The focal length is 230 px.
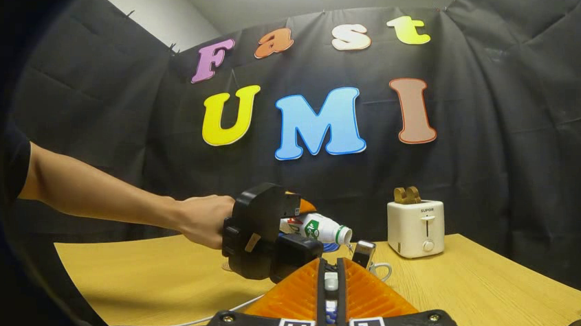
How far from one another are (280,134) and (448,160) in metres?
0.671

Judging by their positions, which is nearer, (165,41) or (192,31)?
(165,41)

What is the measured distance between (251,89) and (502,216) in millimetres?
1212

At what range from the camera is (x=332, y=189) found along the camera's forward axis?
0.785m

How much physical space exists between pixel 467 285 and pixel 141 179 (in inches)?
50.64

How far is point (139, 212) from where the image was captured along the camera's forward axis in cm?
22.9

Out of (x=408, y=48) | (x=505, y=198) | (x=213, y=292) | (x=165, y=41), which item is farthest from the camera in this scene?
(x=165, y=41)

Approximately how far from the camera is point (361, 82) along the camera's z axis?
0.824m

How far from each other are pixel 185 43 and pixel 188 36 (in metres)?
0.135

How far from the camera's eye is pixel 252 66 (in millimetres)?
1063

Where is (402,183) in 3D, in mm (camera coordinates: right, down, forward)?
(398, 84, 703)

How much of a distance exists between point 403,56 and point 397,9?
1.704 feet

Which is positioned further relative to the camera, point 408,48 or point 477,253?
point 408,48

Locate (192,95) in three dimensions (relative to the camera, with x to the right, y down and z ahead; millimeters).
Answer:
(-563, -429, 1096)

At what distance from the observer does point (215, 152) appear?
96.2 cm

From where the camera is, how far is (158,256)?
1.776 ft

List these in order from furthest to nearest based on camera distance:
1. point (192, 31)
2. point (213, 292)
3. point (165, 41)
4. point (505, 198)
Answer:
point (192, 31)
point (165, 41)
point (505, 198)
point (213, 292)

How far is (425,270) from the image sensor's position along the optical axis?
1.142ft

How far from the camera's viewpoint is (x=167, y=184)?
970mm

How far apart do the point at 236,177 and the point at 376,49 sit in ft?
3.031

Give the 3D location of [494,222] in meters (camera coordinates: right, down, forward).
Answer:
(0.697, 0.236, 0.482)

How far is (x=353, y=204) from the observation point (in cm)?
75.3

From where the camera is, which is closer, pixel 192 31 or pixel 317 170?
pixel 317 170
